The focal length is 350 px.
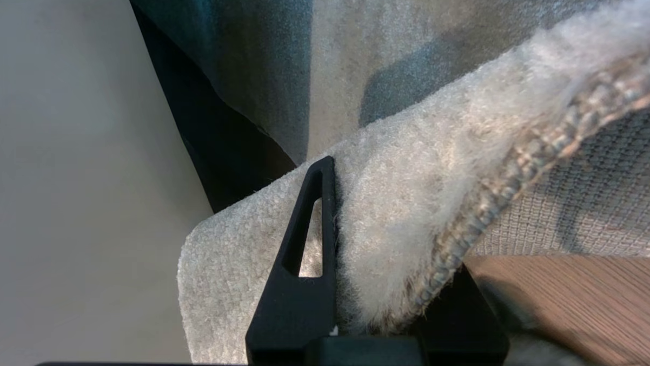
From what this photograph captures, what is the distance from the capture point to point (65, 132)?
22.1cm

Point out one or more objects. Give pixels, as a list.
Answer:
- floor (587, 299)

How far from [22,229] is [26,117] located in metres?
0.07

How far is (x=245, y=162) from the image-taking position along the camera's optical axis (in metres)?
0.48

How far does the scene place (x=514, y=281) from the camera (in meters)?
0.27

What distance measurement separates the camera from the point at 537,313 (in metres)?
0.27

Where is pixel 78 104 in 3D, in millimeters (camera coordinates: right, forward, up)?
(-158, 221, 50)

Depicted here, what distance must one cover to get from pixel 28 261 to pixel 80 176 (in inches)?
2.56

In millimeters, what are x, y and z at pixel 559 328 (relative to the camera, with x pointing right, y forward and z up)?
(175, 256, -108)

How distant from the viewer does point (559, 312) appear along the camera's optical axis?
0.813 feet

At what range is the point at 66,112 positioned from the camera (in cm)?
21.7

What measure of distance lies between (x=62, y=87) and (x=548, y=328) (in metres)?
0.38

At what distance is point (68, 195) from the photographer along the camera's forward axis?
0.24m

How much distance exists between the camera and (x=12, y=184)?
0.21m
